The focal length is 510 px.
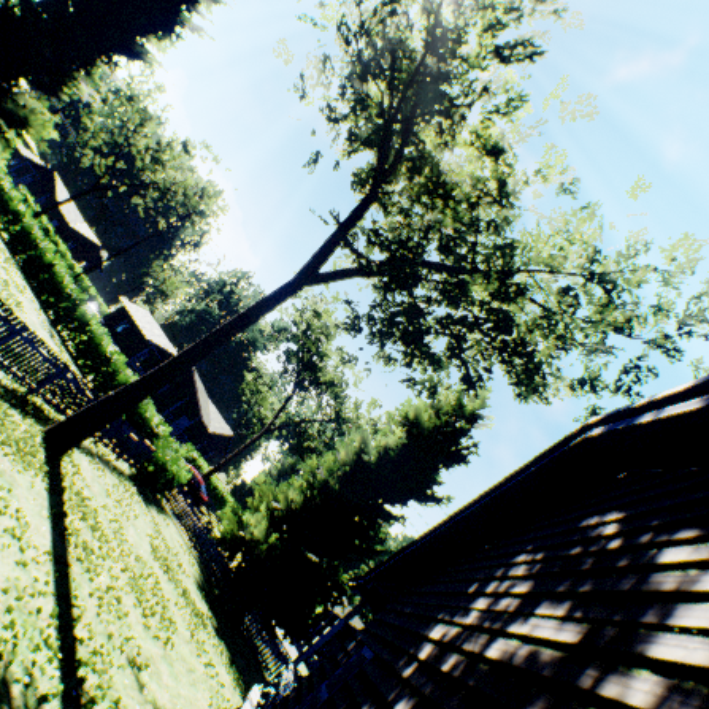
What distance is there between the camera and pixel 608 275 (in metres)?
17.4

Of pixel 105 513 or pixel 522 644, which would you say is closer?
pixel 522 644

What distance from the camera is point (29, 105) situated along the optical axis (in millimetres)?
25641

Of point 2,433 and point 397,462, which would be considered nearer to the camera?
point 2,433

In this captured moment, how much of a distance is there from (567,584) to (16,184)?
85743 mm

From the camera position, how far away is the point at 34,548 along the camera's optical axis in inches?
314

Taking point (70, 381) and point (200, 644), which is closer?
point (70, 381)

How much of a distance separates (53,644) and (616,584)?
7147 millimetres

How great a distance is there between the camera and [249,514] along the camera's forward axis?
21682 mm

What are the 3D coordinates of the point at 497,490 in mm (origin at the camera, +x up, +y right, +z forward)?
(-1804, 1849, 7111)

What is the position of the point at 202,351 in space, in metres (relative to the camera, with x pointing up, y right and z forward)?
(0.11, -4.34, 13.85)

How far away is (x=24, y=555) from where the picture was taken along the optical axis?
297 inches

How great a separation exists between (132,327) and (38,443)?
5241 cm

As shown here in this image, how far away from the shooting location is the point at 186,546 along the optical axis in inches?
915

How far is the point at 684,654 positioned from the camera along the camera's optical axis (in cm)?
226

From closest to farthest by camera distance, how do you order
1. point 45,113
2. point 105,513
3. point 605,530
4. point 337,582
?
point 605,530
point 105,513
point 337,582
point 45,113

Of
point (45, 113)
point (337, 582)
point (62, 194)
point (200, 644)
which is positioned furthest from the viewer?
point (62, 194)

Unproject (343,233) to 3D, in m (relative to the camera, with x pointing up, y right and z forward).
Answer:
(3.96, -0.46, 16.50)

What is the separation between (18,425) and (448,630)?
10234 millimetres

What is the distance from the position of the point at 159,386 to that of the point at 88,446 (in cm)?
528

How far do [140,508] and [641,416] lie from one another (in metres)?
18.3

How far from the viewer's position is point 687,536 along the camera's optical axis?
3.24 meters

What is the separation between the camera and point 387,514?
23.8 metres
